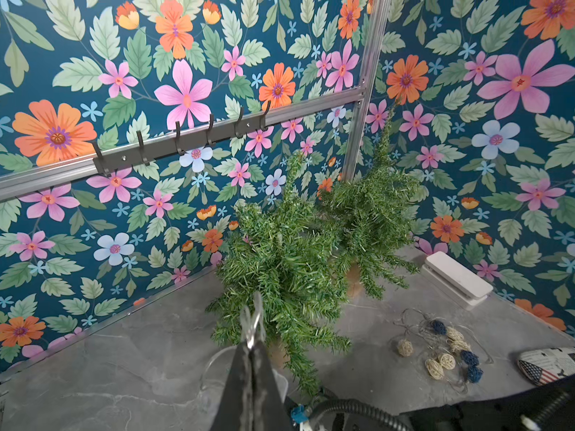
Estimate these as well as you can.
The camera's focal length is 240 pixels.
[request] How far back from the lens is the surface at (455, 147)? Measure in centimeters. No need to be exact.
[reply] 75 cm
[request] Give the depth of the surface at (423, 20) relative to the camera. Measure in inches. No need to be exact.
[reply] 27 in
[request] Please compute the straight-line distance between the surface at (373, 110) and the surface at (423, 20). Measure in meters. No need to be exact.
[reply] 0.25 m
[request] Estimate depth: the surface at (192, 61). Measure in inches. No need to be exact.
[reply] 19 in
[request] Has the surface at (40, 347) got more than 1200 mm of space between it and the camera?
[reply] no
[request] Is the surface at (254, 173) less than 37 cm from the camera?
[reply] no
